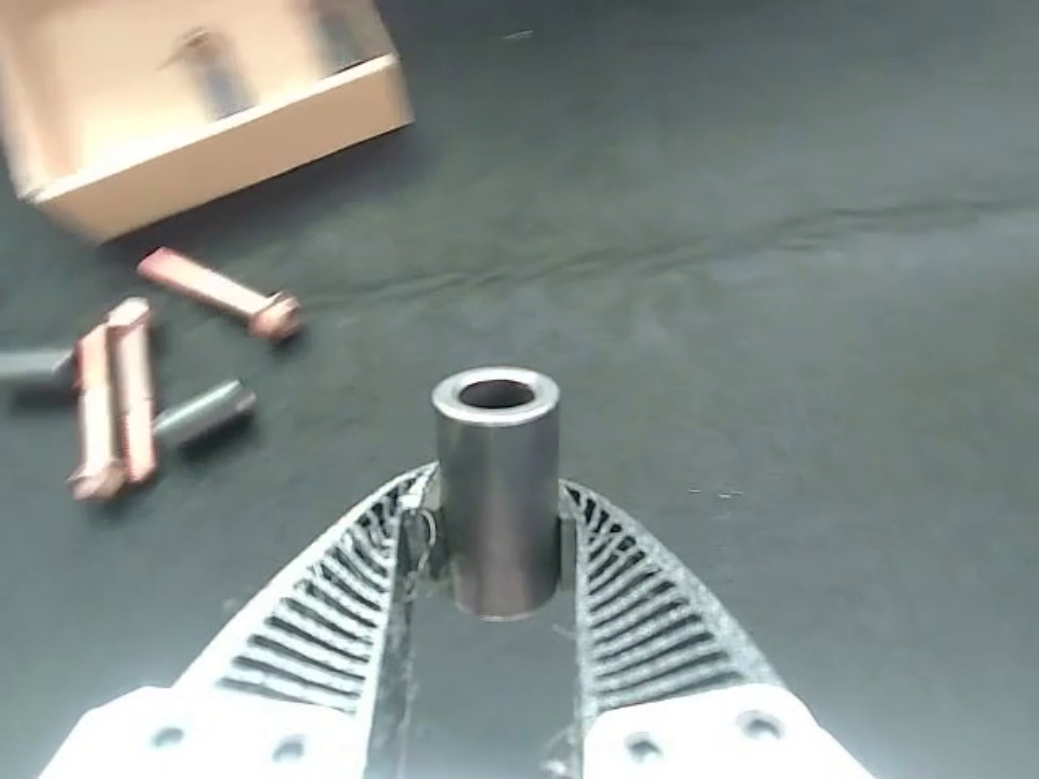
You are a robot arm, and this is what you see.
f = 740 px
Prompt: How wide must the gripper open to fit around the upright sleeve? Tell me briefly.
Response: Around 2.0 cm across.

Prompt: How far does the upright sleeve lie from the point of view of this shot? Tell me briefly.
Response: The camera is 11.5 cm from the upright sleeve.

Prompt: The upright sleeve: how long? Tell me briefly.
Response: 4.4 cm, roughly.

